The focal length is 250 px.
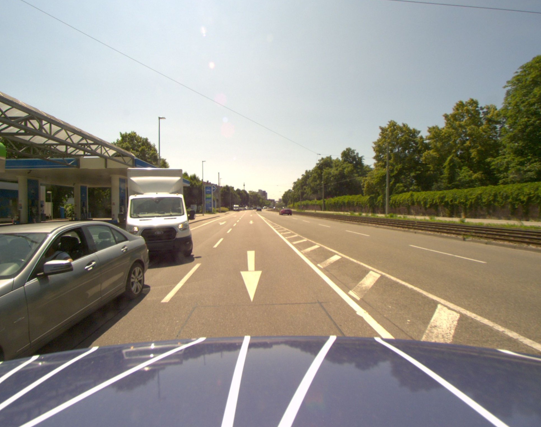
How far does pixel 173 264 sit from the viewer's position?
7.73 m

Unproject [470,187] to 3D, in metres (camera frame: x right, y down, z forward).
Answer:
(22.42, -3.02, 31.11)

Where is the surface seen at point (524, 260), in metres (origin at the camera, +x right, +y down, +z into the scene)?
(7.41, 1.37, 8.24)

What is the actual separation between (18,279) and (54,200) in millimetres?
46417

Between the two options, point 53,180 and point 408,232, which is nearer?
point 408,232

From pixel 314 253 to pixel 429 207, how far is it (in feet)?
92.4

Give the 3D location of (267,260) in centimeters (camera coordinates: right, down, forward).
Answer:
(-16, 148, 799)

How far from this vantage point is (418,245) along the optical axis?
11024 millimetres

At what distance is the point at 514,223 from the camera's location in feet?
67.8

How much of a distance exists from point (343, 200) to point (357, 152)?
80.9 ft

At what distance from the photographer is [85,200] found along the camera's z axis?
101 feet

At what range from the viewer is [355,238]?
13100mm

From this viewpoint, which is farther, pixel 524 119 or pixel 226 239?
pixel 524 119

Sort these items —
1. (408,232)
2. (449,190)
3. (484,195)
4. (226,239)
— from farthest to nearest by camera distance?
(449,190), (484,195), (408,232), (226,239)

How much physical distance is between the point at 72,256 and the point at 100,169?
1950 centimetres

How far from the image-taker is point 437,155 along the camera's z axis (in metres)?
36.9

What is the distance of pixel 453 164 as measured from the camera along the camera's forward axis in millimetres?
31080

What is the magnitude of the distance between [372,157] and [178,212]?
43759 millimetres

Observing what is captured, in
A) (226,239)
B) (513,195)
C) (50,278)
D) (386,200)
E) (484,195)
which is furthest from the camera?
(386,200)

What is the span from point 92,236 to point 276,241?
882 centimetres

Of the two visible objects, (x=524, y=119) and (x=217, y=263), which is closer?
(x=217, y=263)

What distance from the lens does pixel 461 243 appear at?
11.5 metres

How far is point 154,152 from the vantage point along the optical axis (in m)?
45.3
